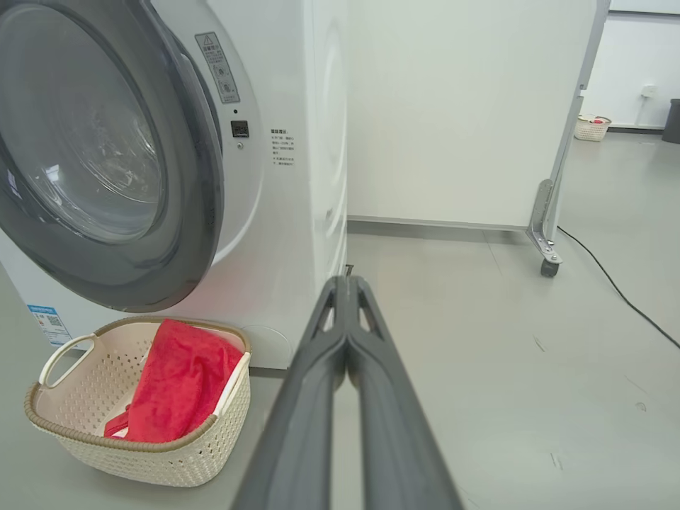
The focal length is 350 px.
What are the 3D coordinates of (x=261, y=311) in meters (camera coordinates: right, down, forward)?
(-0.132, 0.093, 0.565)

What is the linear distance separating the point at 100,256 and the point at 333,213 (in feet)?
1.31

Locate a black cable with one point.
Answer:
(657, 326)

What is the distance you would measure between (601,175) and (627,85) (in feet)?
5.17

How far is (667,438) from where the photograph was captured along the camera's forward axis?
542 mm

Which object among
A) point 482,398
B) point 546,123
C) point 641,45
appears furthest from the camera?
point 641,45

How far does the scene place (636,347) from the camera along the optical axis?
0.73 metres

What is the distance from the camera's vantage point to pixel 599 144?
2451 millimetres

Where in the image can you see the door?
(201, 212)

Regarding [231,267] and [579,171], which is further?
[579,171]

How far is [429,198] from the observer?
107.7 centimetres

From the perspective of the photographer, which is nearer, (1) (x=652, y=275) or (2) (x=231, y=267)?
(2) (x=231, y=267)

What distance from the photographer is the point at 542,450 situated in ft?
1.74

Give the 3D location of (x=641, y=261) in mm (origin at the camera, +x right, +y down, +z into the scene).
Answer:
(926, 17, 1057)

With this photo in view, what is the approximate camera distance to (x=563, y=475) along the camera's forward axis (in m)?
0.49

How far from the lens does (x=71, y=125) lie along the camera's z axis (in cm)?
48.9

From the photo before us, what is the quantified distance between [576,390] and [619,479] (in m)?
0.17

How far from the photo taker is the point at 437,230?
1235mm

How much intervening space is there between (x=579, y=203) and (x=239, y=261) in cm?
150.5
